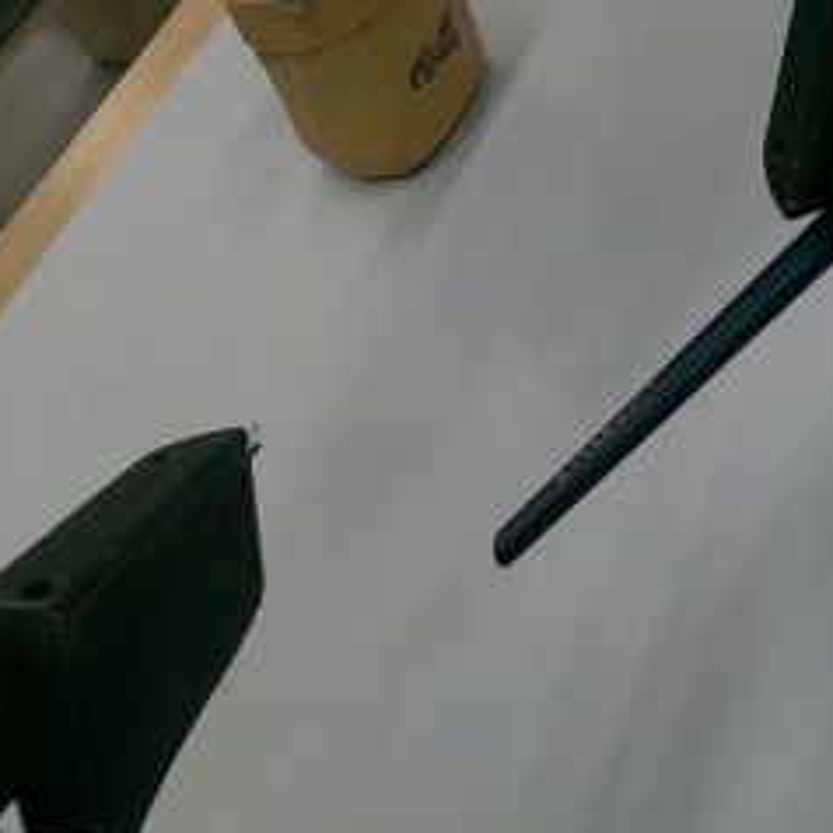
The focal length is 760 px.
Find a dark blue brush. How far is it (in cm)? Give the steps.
Position in the image: (673, 383)
Opposite edges: (494, 550), (831, 234)
Size in the image = √((831 - 494)² + (550 - 234)²) = 462 px
True size ≈ 7.8 cm
Depth = focal length × true size / size in the image = 760 × 7.8 / 462 = 12.8 cm
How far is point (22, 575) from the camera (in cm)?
6.3
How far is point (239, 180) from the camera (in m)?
0.341
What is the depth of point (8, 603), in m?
0.059
